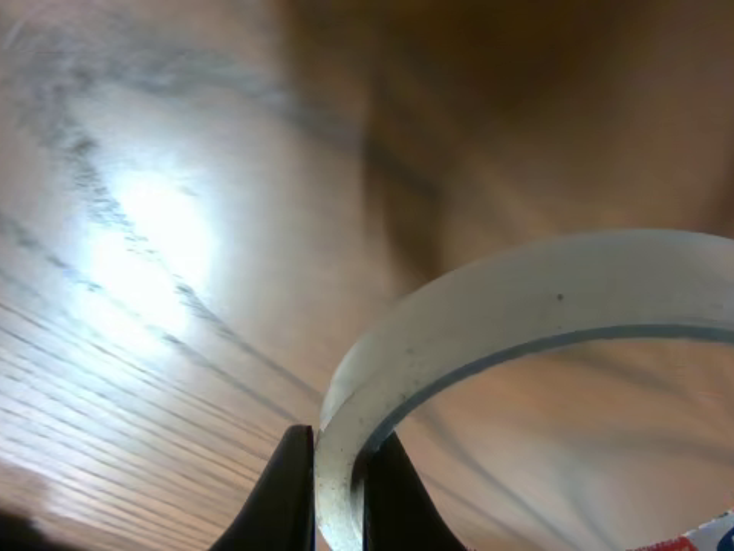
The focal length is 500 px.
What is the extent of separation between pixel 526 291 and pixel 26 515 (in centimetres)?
20.6

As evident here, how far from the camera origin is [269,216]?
12.7 cm

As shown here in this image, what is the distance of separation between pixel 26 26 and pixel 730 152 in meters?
0.169

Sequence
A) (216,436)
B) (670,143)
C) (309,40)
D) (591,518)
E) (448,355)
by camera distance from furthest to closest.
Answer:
(591,518)
(216,436)
(670,143)
(309,40)
(448,355)

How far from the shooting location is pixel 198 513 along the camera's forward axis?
189 millimetres

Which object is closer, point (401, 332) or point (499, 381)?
point (401, 332)

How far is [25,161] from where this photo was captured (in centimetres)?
11.1

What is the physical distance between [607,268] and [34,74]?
0.382 ft

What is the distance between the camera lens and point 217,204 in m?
0.123

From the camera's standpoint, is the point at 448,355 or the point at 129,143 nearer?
the point at 448,355

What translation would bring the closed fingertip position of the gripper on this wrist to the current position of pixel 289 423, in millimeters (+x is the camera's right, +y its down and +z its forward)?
(-19, 16, 73)

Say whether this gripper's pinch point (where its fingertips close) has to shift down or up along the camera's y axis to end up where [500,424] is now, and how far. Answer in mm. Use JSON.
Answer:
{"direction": "down", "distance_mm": 20}

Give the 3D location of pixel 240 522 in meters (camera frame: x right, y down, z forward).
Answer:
(-0.015, 0.030, 0.059)

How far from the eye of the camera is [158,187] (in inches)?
4.65

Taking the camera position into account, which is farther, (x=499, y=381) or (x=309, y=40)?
(x=499, y=381)

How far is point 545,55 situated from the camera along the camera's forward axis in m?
0.114

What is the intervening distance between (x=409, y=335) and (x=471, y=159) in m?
0.069

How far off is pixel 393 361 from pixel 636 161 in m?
0.100

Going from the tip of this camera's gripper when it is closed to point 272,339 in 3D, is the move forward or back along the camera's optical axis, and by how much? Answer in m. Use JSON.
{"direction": "forward", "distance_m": 0.053}

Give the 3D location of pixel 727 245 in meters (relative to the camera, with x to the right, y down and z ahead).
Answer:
(0.048, -0.004, 0.069)

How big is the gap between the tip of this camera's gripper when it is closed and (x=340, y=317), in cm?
5.6

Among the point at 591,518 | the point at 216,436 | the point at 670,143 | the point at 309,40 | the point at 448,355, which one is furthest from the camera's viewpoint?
the point at 591,518

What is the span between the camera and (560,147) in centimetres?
12.7

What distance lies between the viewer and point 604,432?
0.191 metres

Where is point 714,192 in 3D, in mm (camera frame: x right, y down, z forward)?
(94, -23, 140)

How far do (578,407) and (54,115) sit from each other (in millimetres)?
184

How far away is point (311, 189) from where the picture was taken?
12.4 cm
